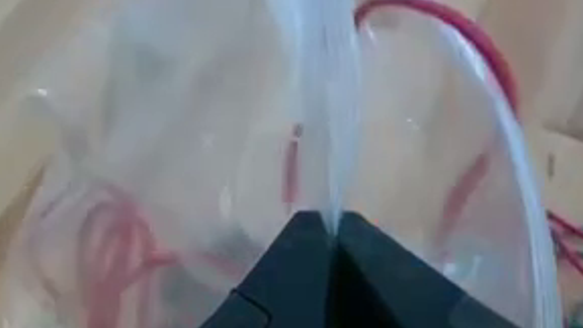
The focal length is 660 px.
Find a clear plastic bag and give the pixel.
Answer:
(211, 110)

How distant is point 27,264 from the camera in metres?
0.309

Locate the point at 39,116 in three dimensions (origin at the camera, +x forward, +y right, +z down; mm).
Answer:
(351, -139, -26)

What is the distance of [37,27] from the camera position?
0.384 m

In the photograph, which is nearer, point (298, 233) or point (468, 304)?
point (468, 304)

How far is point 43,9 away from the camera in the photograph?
0.391 metres

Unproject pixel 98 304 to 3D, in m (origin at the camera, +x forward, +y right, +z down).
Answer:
(0.281, -0.084, 0.061)

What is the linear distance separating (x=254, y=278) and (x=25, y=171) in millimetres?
288

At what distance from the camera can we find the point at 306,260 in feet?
0.283

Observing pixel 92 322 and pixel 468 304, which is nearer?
pixel 468 304

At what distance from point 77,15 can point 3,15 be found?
0.155 ft

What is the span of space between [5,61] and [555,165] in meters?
0.307

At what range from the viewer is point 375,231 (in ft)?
0.324

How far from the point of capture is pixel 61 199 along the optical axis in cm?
32.4

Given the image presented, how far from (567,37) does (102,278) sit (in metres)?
0.286

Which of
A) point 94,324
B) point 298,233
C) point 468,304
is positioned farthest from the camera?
point 94,324

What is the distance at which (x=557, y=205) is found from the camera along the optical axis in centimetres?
32.5

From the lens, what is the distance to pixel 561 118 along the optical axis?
35.1 centimetres
